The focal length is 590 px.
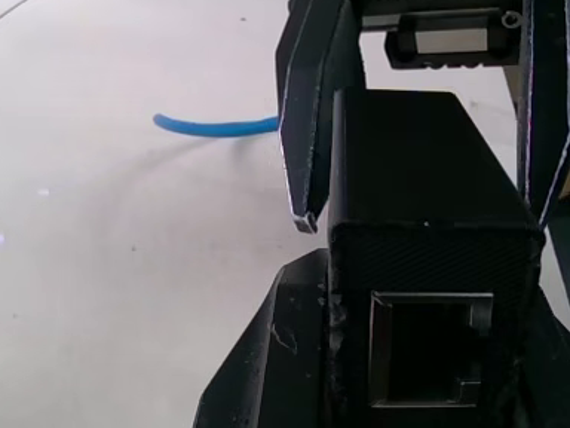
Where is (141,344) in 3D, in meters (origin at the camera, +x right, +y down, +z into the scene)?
(-0.055, 0.050, 0.230)

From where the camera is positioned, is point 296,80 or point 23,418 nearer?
point 296,80

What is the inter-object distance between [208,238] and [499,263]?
0.229 metres

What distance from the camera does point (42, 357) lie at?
8.72 inches

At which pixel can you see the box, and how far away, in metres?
(434, 247), 0.062 metres

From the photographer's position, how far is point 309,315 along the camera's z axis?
0.075 meters

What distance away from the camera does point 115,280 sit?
9.98 inches

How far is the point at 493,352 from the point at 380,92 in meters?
0.049

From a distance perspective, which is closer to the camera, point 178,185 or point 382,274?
point 382,274

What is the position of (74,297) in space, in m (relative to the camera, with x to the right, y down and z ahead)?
(-0.084, 0.034, 0.244)

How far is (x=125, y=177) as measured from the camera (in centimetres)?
30.6

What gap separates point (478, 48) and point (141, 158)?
0.707ft

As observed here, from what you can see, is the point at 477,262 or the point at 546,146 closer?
the point at 477,262

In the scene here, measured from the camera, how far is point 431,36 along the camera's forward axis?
0.151 m

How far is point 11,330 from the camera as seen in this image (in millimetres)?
228

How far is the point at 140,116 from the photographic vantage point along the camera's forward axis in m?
0.350

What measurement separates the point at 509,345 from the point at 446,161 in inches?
1.01

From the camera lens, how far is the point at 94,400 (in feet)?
0.689
